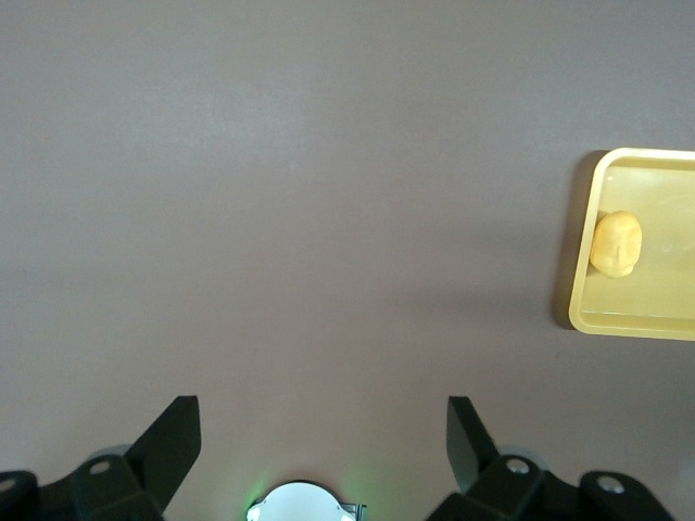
Question: If the photo were rotated a quarter turn counterclockwise, would the potato end up nearer the bottom or top?
[a] bottom
[b] top
Answer: [b] top

Question: Swinging the camera left or right: which one points it more away from the tray near x=641, y=319?
[a] left
[b] right
Answer: [a] left

Question: If this image were split down the middle into two tiles, which tile would hold the potato, right or left?
[a] left
[b] right
Answer: [b] right

